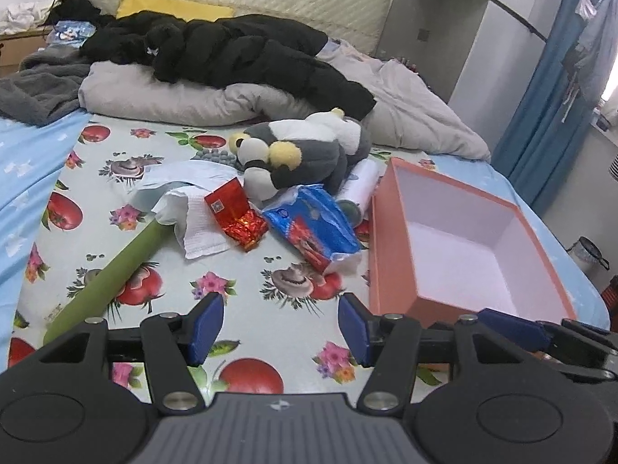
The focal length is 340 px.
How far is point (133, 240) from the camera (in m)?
0.414
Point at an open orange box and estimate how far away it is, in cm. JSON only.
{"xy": [391, 254], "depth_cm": 43.6}
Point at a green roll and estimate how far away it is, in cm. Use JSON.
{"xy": [114, 272], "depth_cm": 36.7}
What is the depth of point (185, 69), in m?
0.744
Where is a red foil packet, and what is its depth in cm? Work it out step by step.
Position in the image: (236, 212)
Opposite edges: (219, 188), (256, 244)
Size in the image = √((256 - 219)² + (244 - 188)²) = 67 px
True size ≈ 9.5 cm
Depth = focal length · true size / size in the image = 340 · 9.5 / 67 = 48.2 cm
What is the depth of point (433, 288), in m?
0.507
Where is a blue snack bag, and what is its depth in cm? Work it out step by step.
Position in the image: (314, 227)
Opposite edges: (285, 191), (343, 264)
Size in the image = √((343 - 285)² + (264 - 191)²) = 93 px
True size ≈ 14.2 cm
Depth = focal length · true size / size in the image = 340 · 14.2 / 93 = 51.9 cm
